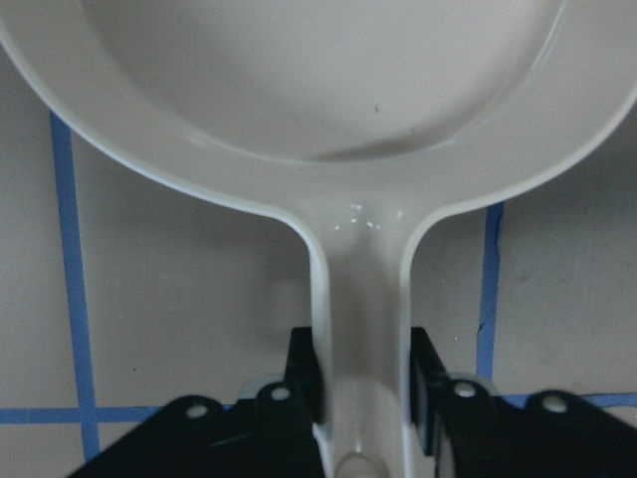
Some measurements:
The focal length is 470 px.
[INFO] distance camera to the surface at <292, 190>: 161 mm.
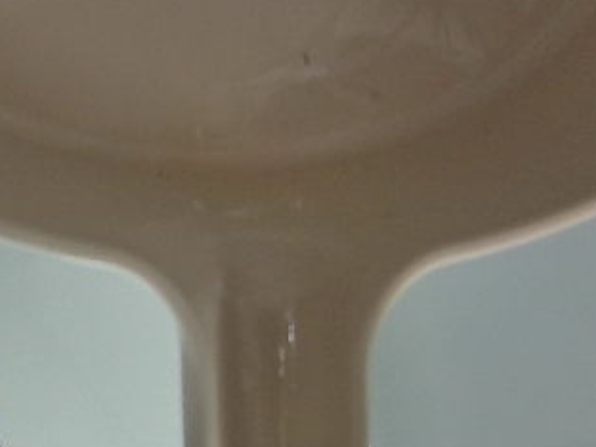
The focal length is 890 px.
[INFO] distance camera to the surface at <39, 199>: 146 mm.
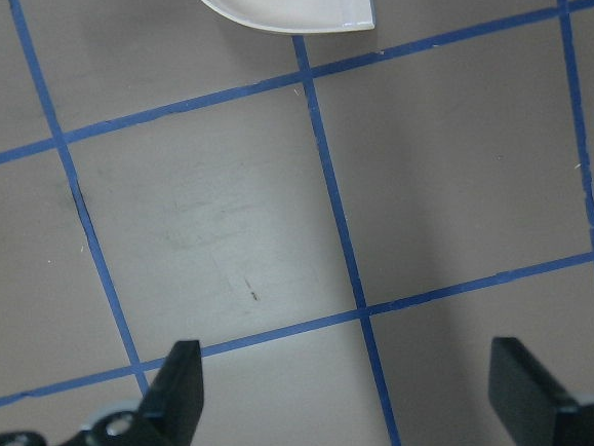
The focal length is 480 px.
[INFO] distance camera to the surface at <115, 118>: 450 mm.
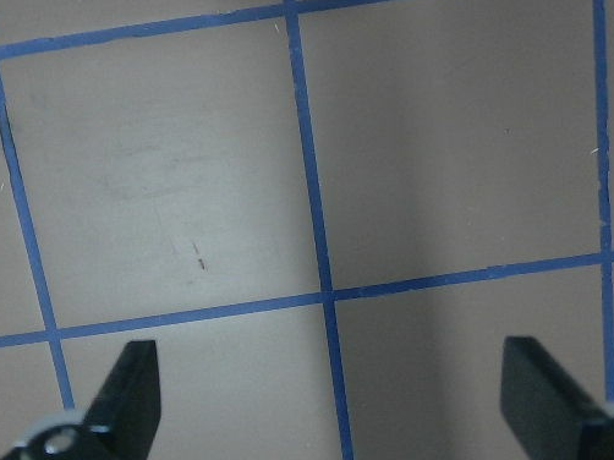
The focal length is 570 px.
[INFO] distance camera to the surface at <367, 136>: 460 mm.
